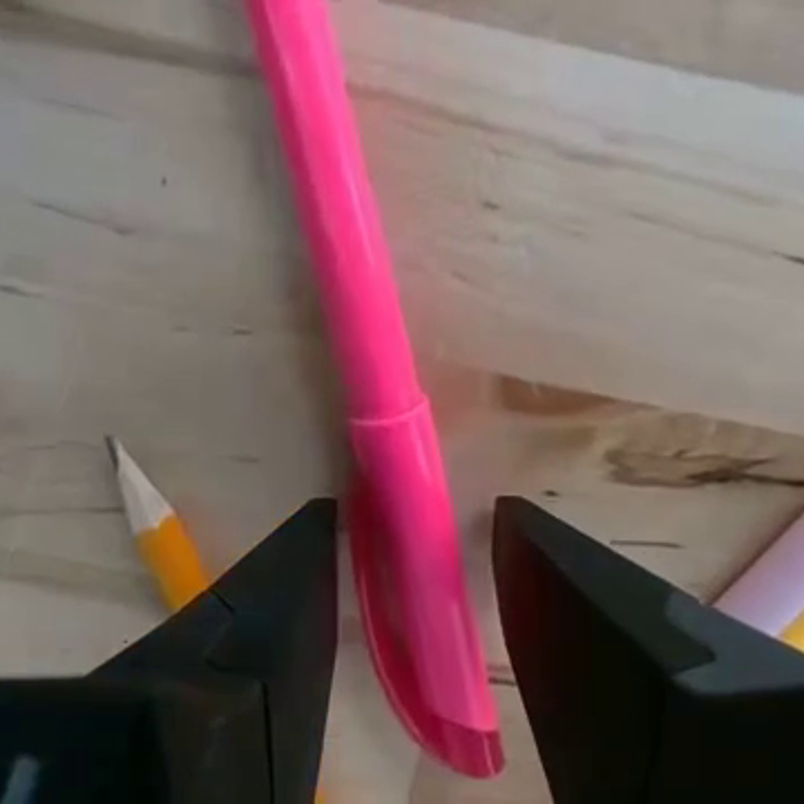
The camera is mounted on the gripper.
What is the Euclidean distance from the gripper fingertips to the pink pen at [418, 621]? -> 1.5cm
